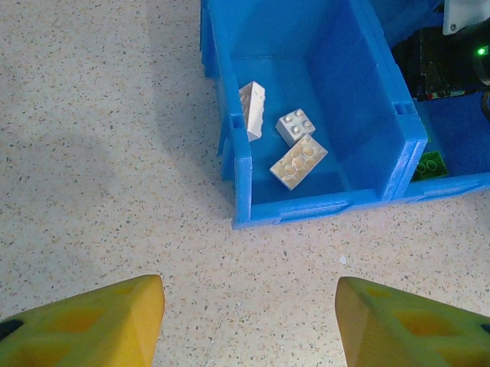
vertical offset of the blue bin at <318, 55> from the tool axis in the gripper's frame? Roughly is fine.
Move 5 cm up.
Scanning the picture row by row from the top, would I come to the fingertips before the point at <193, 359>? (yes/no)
Yes.
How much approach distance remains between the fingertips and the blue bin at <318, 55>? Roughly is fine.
33 cm in the pointing direction.
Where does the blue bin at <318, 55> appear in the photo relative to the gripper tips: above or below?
In the photo, the blue bin at <318, 55> is above the gripper tips.
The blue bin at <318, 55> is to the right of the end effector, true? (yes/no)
yes
